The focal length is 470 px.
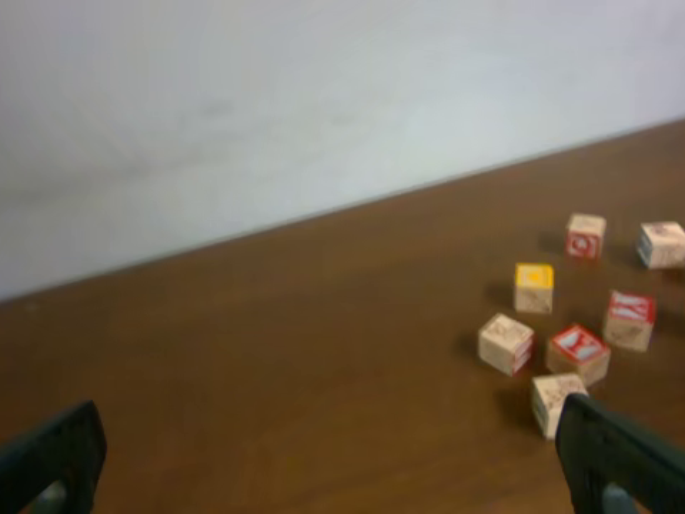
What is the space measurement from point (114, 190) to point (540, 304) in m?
0.51

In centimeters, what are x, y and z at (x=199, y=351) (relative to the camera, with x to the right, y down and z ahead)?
(-14.7, 9.7, 47.1)

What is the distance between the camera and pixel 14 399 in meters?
0.47

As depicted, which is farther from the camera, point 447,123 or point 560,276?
point 447,123

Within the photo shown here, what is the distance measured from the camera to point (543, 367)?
377 mm

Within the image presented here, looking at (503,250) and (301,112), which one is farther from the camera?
(301,112)

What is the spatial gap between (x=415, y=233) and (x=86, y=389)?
0.40 metres

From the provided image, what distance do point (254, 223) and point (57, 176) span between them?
25.0cm

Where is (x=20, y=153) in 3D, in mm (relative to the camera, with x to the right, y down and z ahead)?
(-384, -123, 541)

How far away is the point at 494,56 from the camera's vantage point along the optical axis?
0.58 metres

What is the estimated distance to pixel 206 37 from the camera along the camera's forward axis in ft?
1.68

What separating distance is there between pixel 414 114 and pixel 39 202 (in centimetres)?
49.2

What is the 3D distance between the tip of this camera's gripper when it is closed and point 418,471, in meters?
0.27

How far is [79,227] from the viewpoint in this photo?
602mm

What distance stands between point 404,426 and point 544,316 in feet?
0.55

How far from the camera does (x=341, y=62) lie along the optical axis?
1.811 ft

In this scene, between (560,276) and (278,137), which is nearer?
(560,276)

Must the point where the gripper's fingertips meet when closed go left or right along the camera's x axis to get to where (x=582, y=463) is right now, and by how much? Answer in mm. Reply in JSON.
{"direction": "right", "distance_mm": 47}

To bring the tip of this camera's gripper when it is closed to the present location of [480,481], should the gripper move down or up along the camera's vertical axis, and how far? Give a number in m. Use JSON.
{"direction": "down", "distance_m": 0.118}

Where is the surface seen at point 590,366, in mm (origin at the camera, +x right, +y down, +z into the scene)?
(181, 80, 341)

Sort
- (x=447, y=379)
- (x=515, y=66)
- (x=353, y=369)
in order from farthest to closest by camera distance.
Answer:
(x=515, y=66) > (x=353, y=369) > (x=447, y=379)

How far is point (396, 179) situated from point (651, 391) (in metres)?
0.40

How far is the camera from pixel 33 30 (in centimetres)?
48.0

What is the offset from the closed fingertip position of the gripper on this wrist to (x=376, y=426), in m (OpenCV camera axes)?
(0.029, 0.099, 0.268)

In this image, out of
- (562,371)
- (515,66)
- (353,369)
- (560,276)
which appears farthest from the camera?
(515,66)

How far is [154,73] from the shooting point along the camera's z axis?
0.52m

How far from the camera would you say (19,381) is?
0.48 m
